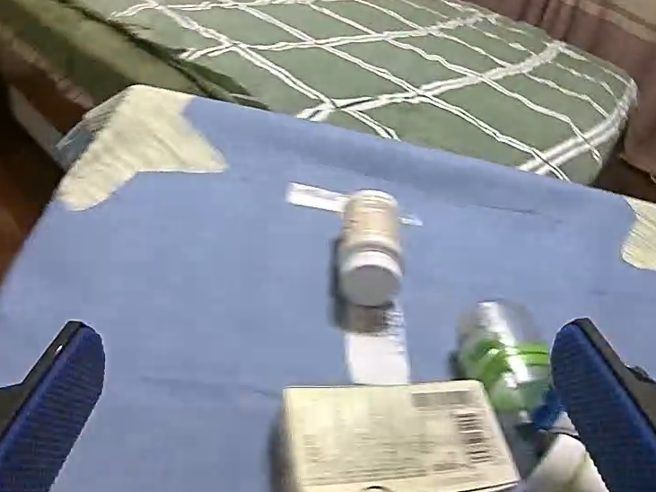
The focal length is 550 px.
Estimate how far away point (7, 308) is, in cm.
30.0
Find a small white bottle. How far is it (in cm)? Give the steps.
Position in the image: (368, 257)
Opposite edges: (337, 249), (400, 249)
Span in pixels = 400 - 337 = 63 px
Physical span: about 4.3 cm
Depth = focal length * physical span / span in pixels = 550 * 4.3 / 63 = 37.5 cm
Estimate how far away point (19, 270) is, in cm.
33.0
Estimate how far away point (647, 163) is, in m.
2.654
